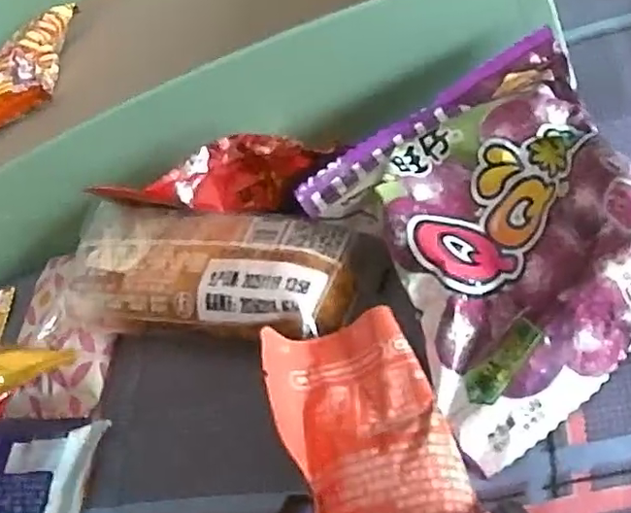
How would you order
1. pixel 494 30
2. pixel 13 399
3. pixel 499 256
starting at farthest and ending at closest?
pixel 13 399, pixel 494 30, pixel 499 256

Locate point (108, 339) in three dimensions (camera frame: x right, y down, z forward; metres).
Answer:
(-0.078, 0.030, 0.263)

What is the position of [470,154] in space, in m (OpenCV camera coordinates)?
(0.043, -0.029, 0.200)

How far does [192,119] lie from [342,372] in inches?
5.19

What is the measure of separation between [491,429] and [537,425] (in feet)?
0.04

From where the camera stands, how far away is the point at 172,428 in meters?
0.23

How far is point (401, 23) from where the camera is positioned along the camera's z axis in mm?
222

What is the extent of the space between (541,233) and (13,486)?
0.636 ft

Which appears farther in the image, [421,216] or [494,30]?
[494,30]

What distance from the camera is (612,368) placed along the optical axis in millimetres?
167

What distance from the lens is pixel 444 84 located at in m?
0.24

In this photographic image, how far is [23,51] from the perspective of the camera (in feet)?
1.38

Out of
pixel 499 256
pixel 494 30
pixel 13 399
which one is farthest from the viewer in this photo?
pixel 13 399

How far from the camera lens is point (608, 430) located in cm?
16.2

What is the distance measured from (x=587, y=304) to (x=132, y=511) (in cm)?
15.4

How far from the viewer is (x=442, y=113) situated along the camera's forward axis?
0.688 feet

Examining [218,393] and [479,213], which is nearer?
[479,213]

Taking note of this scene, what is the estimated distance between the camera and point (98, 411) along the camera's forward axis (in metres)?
0.25

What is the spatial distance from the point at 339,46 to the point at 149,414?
0.14m

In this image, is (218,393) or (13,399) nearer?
(218,393)

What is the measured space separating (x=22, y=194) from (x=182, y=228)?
9.7 cm

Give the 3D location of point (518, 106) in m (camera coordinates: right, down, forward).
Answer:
(0.056, -0.043, 0.196)

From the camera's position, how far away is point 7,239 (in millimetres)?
311
